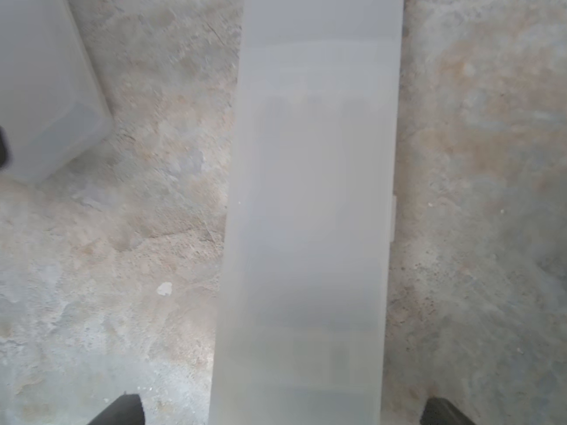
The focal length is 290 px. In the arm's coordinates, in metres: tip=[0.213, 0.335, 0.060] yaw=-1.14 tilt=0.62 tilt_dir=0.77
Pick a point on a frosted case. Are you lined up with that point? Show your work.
Frosted case: pixel (335, 22)
Going straight down, the gripper lands at: (308, 362)
Offset right in the image ≈ 0.016 m
Offset up in the image ≈ 0.139 m
Image right, in the arm's axes = (cos(yaw), sin(yaw)) = (cos(-1.14), sin(-1.14)) = (0.418, -0.909)
Image up, in the arm's axes = (-sin(yaw), cos(yaw)) = (0.909, 0.418)
Move = offset right · image right + offset up · image up = 0.016 · (0.418, -0.909) + 0.139 · (0.909, 0.418) = (0.133, 0.044) m
Goal = tip + move = (0.213, 0.335) + (0.133, 0.044) = (0.346, 0.379) m
Distance to move = √(0.133² + 0.044²) = 0.140 m
Lined up (within 0.02 m)? 0.140 ≥ 0.02, so no
